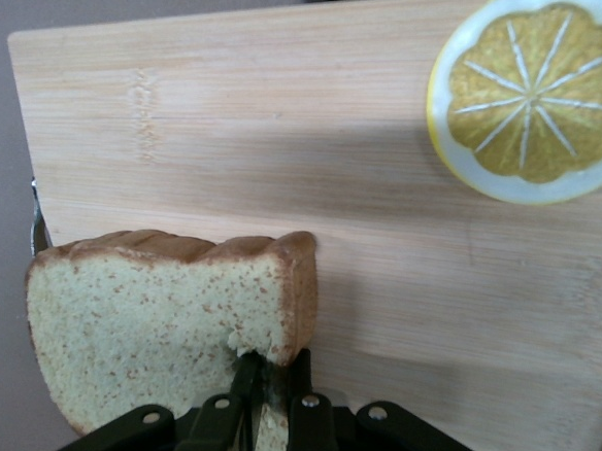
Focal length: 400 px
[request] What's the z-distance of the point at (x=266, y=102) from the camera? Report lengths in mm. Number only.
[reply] 138
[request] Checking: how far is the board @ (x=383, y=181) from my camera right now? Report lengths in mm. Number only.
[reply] 131
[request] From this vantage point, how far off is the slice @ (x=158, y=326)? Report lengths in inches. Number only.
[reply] 6.3
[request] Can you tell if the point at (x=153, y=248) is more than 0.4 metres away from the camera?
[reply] no
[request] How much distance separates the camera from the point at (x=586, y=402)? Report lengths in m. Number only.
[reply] 0.128
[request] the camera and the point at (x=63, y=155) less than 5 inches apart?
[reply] no
